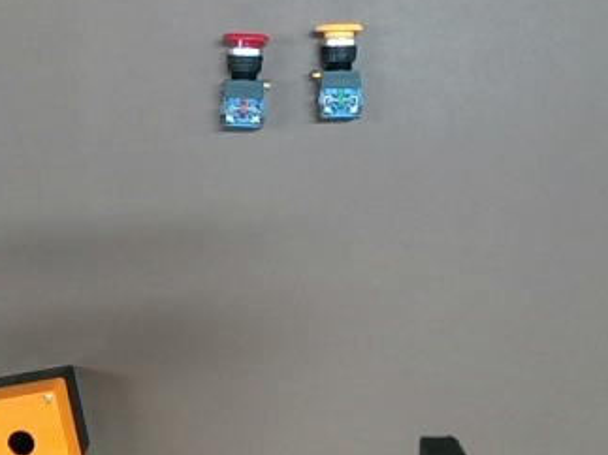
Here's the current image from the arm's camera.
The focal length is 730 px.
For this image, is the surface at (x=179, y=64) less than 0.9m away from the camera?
Yes.
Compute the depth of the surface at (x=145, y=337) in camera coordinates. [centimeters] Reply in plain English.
Relative to the camera, the surface at (x=145, y=337) sits at a depth of 63.8cm.
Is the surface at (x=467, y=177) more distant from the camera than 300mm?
Yes.
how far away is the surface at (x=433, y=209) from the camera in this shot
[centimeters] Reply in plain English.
In camera coordinates, the surface at (x=433, y=209) has a depth of 63.7cm.
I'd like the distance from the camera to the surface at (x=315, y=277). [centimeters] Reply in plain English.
From the lens, the surface at (x=315, y=277) is about 64.0cm away.
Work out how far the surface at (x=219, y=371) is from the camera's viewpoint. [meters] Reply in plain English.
From where the picture was taken, the surface at (x=219, y=371) is about 0.647m away.
